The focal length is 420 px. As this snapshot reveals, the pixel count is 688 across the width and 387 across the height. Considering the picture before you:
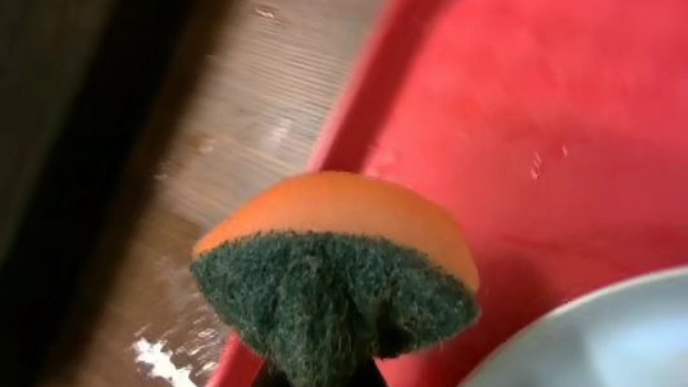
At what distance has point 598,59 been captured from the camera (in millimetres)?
139

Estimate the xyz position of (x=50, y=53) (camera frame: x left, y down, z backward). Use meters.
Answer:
(0.169, -0.081, -0.231)

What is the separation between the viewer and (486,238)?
14.0cm

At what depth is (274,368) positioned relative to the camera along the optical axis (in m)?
0.072

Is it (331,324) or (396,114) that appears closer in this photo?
(331,324)

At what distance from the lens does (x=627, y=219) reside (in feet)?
0.421

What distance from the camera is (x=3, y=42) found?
0.809ft

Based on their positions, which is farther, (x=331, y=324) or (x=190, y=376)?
(x=190, y=376)

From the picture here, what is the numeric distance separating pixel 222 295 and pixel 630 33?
14.7 cm

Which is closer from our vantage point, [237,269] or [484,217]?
[237,269]

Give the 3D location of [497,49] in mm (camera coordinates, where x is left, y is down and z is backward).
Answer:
(-54, -51, -150)

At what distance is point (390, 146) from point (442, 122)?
0.067 ft

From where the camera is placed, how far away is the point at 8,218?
220mm

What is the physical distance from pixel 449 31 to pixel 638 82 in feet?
0.207

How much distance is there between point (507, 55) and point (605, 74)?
3.0 cm

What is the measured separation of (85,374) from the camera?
7.30 inches

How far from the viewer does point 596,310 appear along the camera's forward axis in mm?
122
